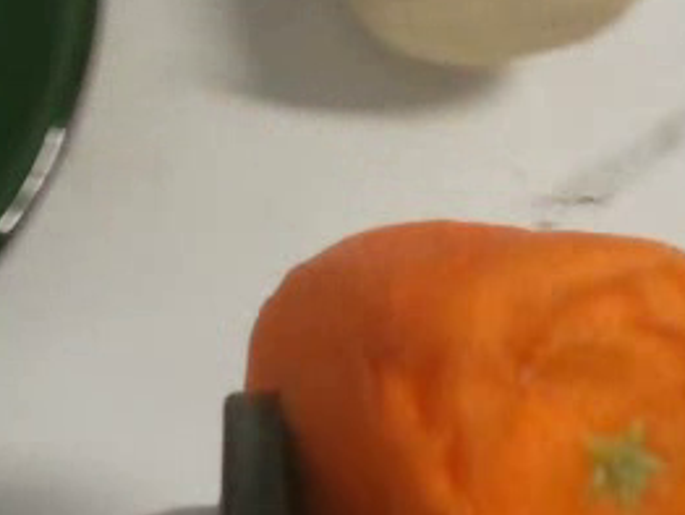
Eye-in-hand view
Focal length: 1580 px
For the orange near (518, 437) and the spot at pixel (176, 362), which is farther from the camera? the spot at pixel (176, 362)
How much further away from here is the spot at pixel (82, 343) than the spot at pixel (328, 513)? 6.6 inches
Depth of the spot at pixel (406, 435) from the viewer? 6.1 inches
